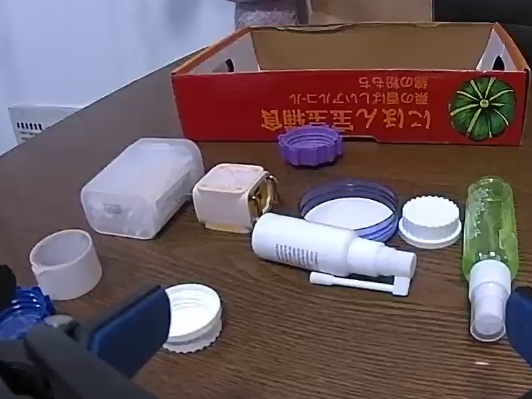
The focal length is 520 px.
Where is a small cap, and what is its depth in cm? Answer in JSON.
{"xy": [310, 147], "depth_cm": 42.2}
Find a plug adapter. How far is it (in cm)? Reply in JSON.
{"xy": [231, 196], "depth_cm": 33.7}
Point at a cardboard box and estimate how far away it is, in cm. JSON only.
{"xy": [349, 112], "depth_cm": 45.8}
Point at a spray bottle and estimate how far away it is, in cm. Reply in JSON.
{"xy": [490, 239], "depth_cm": 27.5}
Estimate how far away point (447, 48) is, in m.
0.64
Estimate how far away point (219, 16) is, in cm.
92.4
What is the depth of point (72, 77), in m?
1.13
